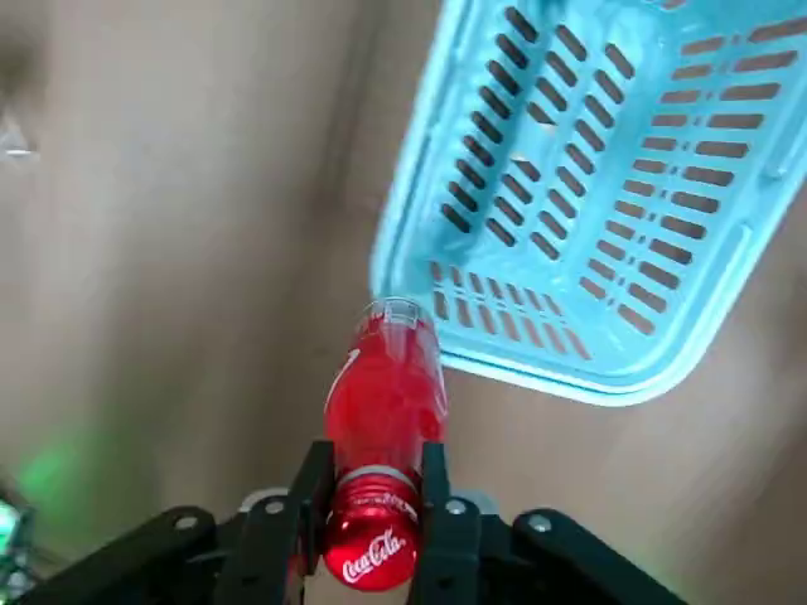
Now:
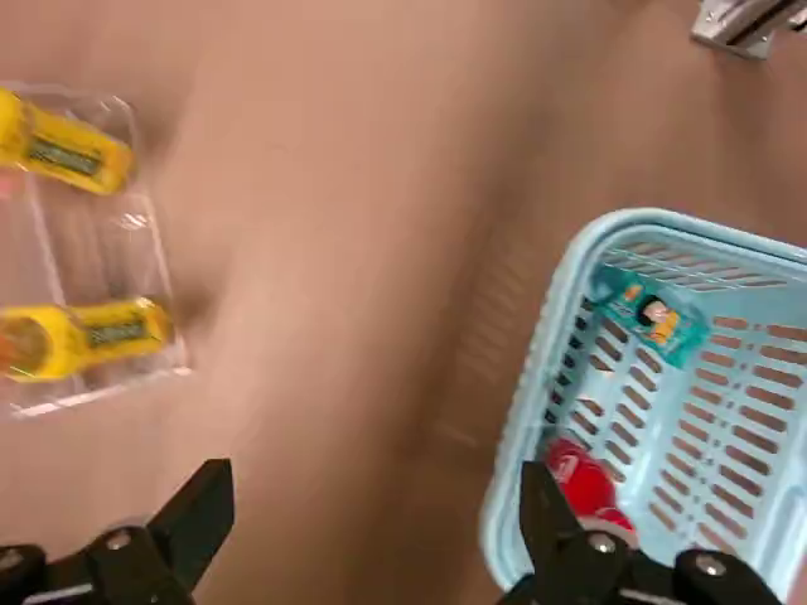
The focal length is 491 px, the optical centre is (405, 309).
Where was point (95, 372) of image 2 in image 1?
out of view
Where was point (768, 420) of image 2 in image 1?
[728, 148]
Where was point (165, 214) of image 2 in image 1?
out of view
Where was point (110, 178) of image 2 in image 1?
out of view
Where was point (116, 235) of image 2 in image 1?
out of view
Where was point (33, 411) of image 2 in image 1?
out of view
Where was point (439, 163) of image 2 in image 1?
out of view
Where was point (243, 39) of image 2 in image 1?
out of view
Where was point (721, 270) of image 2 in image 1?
out of view
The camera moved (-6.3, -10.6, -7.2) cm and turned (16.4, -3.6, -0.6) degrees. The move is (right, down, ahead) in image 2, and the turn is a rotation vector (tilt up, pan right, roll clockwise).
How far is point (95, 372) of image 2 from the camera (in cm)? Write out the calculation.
Same point in image 1: out of view, so can't triangulate
Depth ≈ 56.2 cm
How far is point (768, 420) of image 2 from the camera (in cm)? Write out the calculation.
Same point in image 1: (728, 148)
Lens distortion: small
Corrected for the turn = (728, 148) rotated by (-16.4, 3.6, 0.6) degrees = (757, 294)
Shift in y = 294 − 420 = -126 px
Pixels from centre = 294 − 309 = -15 px
Depth = (focal length × move down − pixels from centre × move ahead) ÷ shift = (491 × (-10.6) − (-15) × (-7.2)) ÷ (-126) = (-5204.6 − 108) ÷ (-126) = -5312.6 ÷ (-126) = 42.2 cm
